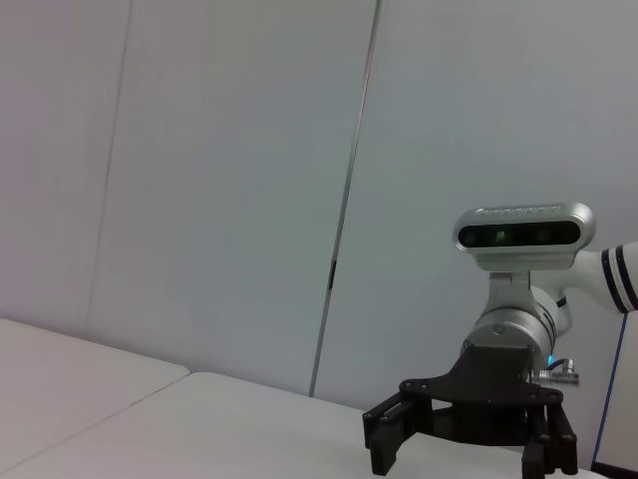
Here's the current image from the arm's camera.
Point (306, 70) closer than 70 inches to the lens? Yep
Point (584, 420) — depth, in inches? Roughly 30.5 inches from the viewpoint.
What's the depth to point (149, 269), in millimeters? That's 897 millimeters.
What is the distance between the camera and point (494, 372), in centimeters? Roughly 41.5 centimeters.
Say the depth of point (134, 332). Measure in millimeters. That's 907 millimeters.
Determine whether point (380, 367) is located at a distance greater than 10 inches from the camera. Yep
